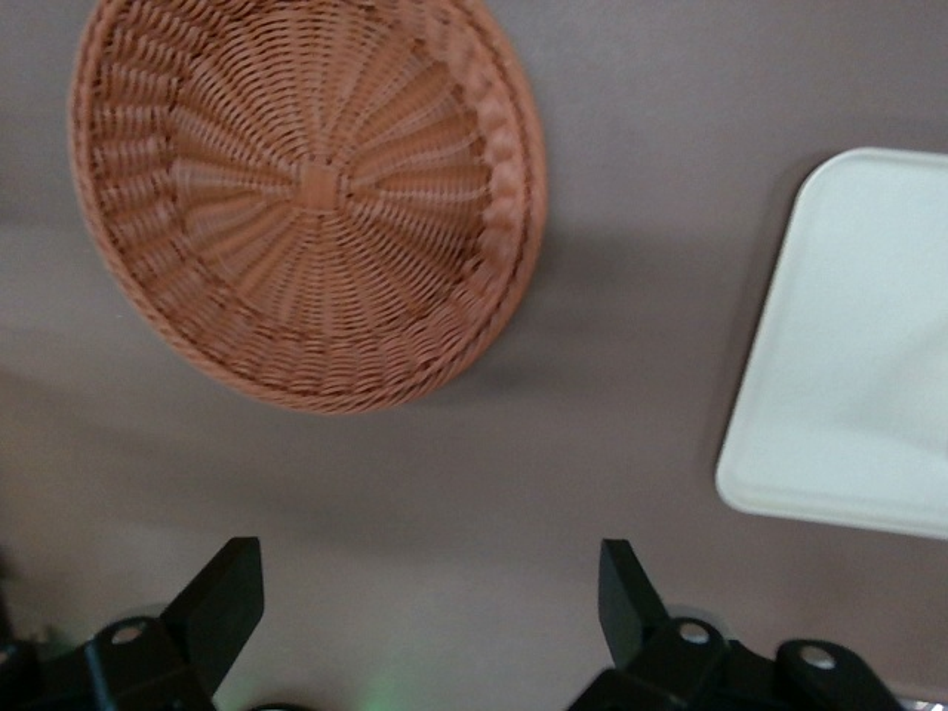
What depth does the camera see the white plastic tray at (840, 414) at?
41.6 centimeters
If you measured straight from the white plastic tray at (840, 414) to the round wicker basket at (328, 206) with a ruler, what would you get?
39.4 centimeters
